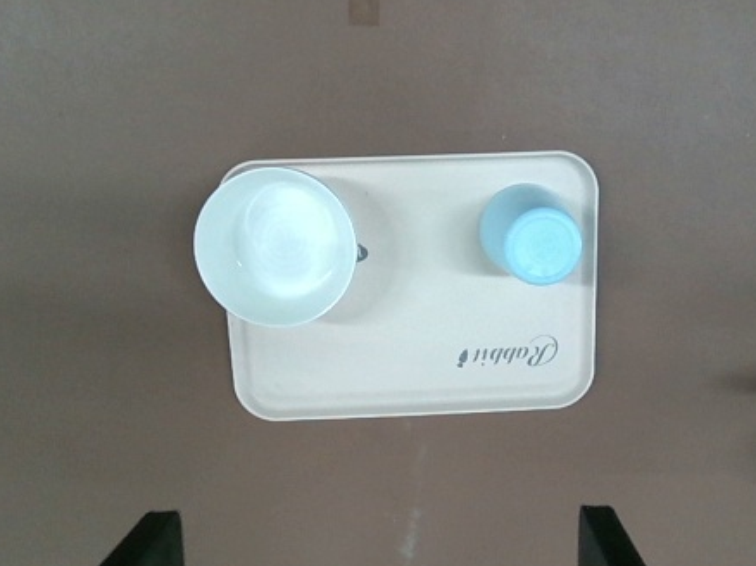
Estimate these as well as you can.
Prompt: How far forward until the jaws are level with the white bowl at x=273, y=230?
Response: around 37 cm

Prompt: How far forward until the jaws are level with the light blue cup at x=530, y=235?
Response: around 29 cm

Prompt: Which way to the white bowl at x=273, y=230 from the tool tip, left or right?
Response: left

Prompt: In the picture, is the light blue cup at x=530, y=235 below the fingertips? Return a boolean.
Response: false

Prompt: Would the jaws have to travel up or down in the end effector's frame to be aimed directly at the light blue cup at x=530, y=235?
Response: up

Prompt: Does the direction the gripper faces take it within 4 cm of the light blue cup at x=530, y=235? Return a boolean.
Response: false

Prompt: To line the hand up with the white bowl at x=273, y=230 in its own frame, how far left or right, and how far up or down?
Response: left 11 cm and up 6 cm

